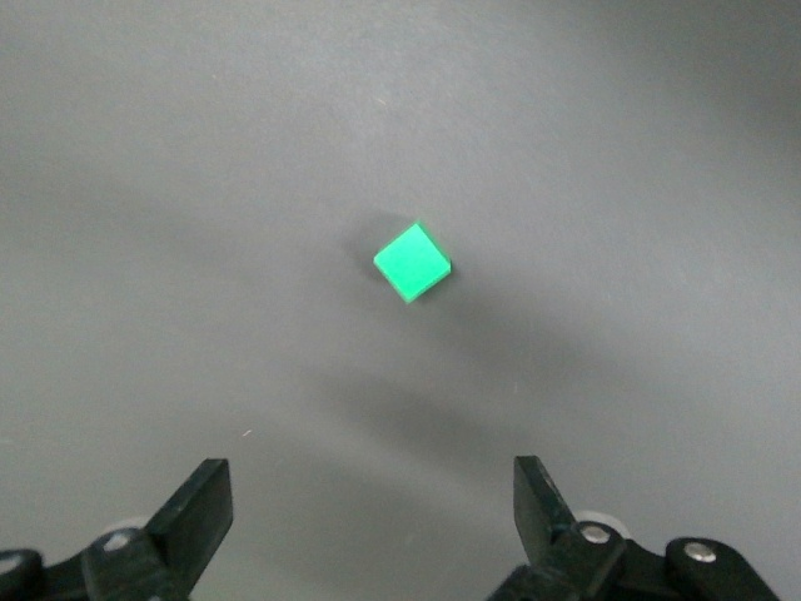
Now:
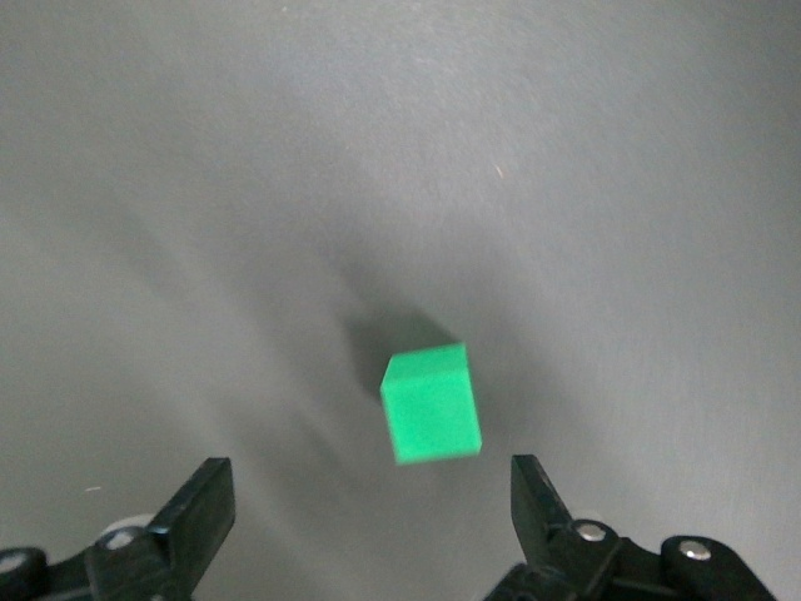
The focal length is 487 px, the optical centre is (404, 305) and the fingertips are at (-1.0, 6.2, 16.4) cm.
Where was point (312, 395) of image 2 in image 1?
[329, 297]
